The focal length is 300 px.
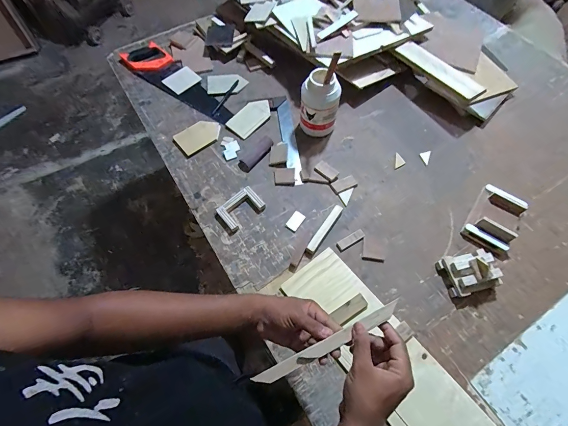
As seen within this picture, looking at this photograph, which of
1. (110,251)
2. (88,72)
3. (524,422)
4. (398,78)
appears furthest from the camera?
(88,72)

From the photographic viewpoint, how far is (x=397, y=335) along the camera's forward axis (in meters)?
0.40

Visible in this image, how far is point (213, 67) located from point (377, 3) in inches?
20.84

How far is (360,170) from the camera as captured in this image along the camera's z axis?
0.77 metres

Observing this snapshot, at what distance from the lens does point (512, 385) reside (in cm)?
55.7

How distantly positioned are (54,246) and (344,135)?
5.145 feet

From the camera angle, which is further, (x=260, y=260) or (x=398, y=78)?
(x=398, y=78)

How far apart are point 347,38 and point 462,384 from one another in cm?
84.2

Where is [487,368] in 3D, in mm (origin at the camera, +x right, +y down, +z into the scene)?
(385, 294, 571)

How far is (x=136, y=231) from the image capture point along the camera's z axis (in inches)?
64.26

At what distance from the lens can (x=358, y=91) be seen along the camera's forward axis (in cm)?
85.4

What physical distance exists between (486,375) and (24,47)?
9.359 ft

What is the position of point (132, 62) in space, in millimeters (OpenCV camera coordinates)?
(-475, -470, 943)

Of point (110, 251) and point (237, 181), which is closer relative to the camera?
point (237, 181)

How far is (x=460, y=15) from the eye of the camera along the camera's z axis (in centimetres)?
103.4

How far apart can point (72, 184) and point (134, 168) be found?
0.34 meters

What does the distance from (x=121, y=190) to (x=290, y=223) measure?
4.534 ft

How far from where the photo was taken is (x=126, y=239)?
1.60 meters

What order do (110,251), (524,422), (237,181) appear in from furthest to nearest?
(110,251), (237,181), (524,422)

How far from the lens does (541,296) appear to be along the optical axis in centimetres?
62.1

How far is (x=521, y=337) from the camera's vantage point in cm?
59.3

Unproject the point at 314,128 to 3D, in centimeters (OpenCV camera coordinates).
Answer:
(7.8, -21.9, 77.6)

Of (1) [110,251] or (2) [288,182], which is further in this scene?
(1) [110,251]
